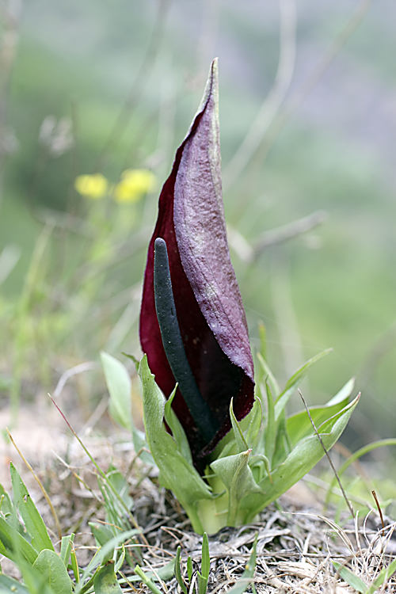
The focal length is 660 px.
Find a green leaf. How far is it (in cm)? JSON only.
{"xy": [170, 451], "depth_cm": 26.6}
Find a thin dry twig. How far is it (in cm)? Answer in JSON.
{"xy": [329, 458], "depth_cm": 24.7}
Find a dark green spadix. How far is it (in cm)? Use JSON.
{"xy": [177, 344], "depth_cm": 26.6}
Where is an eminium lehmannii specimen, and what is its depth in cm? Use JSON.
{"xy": [213, 358], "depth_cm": 28.4}
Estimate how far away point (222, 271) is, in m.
0.27
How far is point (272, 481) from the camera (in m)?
0.27
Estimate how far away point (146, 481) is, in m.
0.33
